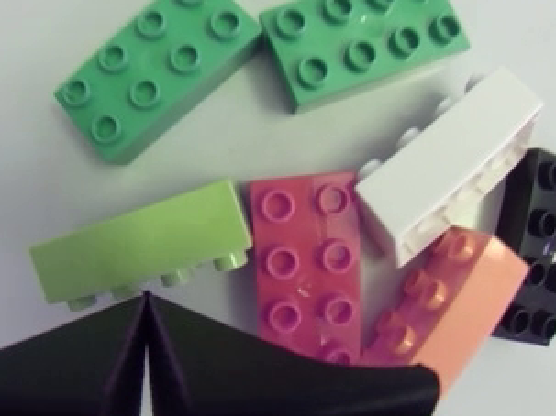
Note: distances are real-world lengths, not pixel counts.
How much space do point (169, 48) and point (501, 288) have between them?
122 mm

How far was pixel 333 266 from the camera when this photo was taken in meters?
0.118

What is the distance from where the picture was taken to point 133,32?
0.114 metres

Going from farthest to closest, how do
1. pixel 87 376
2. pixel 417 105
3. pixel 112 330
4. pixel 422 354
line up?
1. pixel 417 105
2. pixel 422 354
3. pixel 112 330
4. pixel 87 376

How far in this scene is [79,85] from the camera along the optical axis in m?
0.115

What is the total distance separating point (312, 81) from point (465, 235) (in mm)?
64

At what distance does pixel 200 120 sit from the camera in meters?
0.136

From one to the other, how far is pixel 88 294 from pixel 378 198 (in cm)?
10.2

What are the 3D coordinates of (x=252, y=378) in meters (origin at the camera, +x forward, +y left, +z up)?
(0.063, 0.003, -0.027)

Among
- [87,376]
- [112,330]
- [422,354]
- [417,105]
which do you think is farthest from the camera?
[417,105]

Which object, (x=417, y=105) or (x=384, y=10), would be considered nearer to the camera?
(x=384, y=10)

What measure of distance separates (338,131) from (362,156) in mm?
12

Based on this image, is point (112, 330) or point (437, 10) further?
point (437, 10)

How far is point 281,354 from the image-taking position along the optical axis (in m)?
0.077

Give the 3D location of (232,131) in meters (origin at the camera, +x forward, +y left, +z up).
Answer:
(0.136, 0.015, 0.025)

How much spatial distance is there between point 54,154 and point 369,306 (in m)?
0.125

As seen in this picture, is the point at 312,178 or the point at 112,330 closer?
the point at 112,330

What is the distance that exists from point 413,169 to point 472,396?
4.04 inches

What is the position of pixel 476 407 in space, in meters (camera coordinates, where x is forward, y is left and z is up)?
(0.145, -0.088, -0.079)

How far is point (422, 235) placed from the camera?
12.8 cm

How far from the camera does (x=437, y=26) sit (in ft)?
0.373

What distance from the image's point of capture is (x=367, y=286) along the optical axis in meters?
0.140

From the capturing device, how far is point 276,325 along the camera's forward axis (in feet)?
0.387
